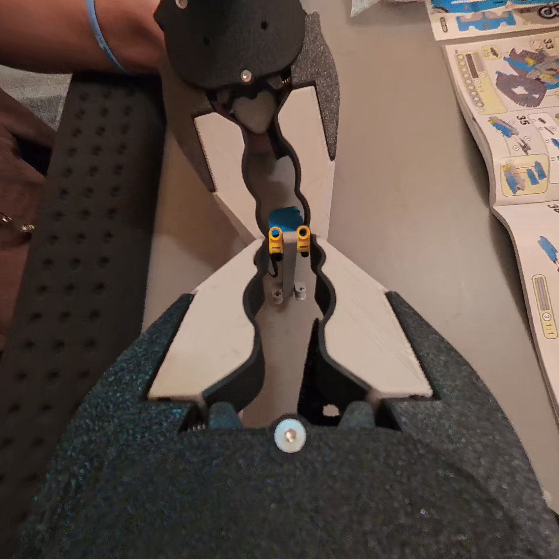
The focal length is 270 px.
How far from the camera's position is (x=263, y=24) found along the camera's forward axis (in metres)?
0.130

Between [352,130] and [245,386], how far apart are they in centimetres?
25.7

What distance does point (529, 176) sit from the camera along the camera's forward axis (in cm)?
20.4

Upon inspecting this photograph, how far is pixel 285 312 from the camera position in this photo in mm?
217

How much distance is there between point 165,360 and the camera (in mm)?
74

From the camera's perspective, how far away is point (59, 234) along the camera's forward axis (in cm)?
23.0

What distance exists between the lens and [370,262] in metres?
0.218

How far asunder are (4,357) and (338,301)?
0.858 feet

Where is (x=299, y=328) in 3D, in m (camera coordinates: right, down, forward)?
(0.017, 0.038, 0.214)

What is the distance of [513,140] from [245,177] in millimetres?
230

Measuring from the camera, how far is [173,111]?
0.144m

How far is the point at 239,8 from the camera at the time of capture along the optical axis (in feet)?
0.413

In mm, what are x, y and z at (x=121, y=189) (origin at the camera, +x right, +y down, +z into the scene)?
(-137, -80, 234)

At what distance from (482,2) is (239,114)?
326mm

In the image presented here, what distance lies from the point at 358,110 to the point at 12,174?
338mm

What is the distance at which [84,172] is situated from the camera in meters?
0.241

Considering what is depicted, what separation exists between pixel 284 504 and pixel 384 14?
414 mm

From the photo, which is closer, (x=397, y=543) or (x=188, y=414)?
(x=397, y=543)

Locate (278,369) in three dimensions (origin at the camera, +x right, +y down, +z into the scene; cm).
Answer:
(0.0, 6.8, 20.9)
